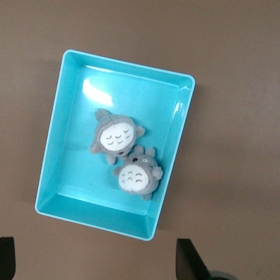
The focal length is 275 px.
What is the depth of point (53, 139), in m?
0.55
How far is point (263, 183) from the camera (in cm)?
59.9
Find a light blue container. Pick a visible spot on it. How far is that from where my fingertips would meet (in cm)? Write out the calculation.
Where the fingertips would meet: at (95, 254), depth ≈ 16.4 cm
Light blue container: at (69, 113), depth ≈ 60.1 cm
Forward = object depth - fingertip depth = 60.1 - 16.4 = 43.7 cm
Right of the fingertips ≈ -8.4 cm
Down from the fingertips ≈ -14.4 cm
Straight-line distance = √(forward² + right² + down²) = √(43.7² + (-8.4)² + (-14.4)²) = 46.8 cm
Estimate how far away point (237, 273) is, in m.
0.64
